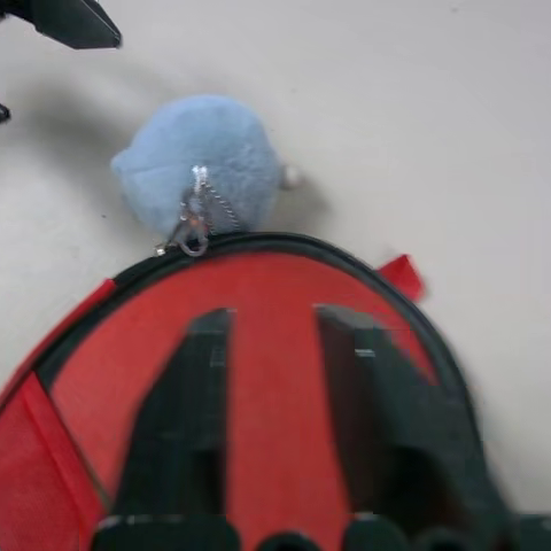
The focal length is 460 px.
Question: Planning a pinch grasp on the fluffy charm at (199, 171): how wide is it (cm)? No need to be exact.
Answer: Roughly 8 centimetres

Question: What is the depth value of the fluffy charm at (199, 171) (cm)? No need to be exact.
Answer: Roughly 21 centimetres

